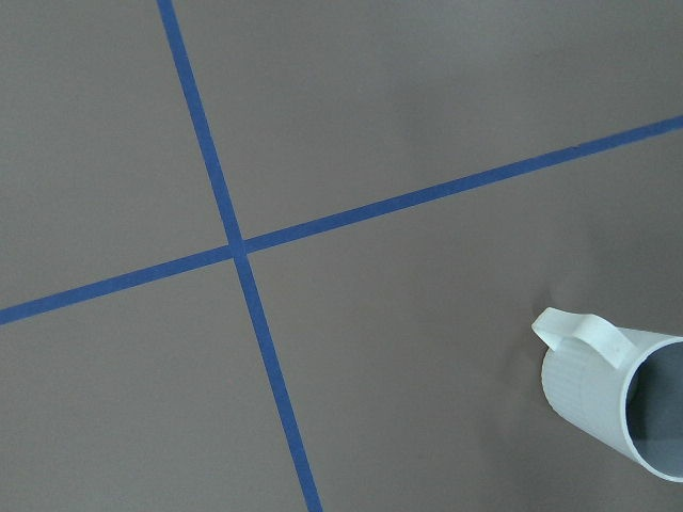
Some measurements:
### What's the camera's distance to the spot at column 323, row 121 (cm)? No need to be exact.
I'd say 36 centimetres.

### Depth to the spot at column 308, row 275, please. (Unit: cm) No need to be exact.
That's 36 centimetres.

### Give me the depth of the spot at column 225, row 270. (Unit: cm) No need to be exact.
About 35 centimetres.

